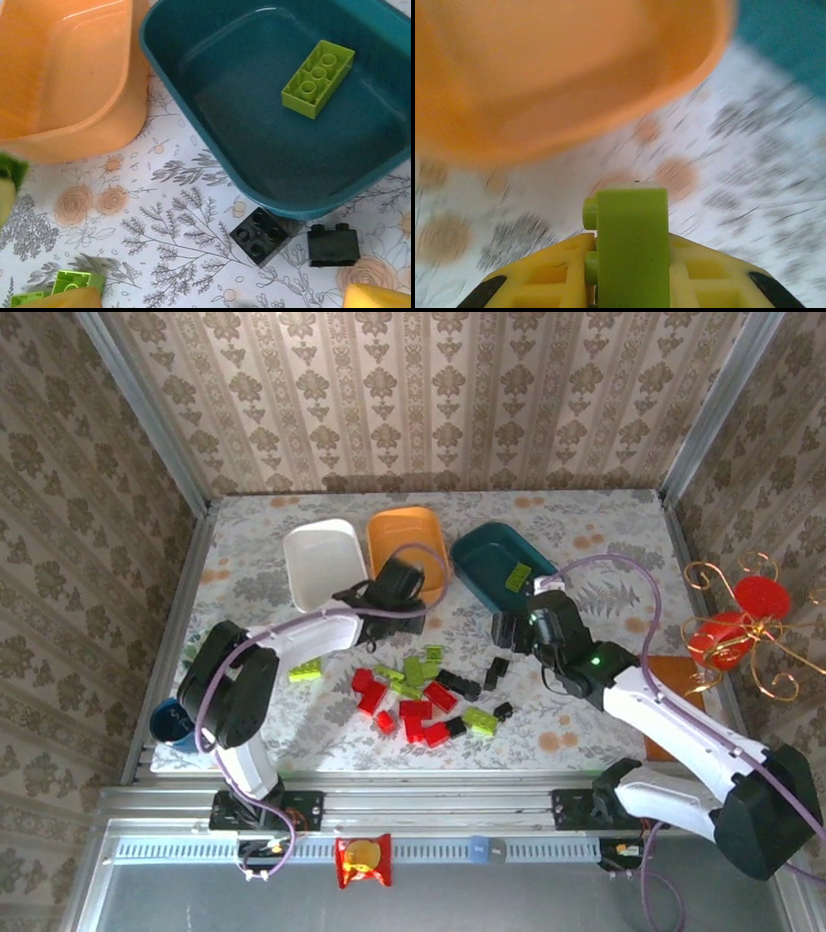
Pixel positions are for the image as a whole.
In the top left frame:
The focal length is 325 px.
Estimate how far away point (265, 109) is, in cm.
29.4
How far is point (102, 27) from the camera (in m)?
0.395
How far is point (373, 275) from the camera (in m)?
0.224
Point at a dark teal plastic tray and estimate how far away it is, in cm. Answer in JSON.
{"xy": [233, 105], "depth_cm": 30.4}
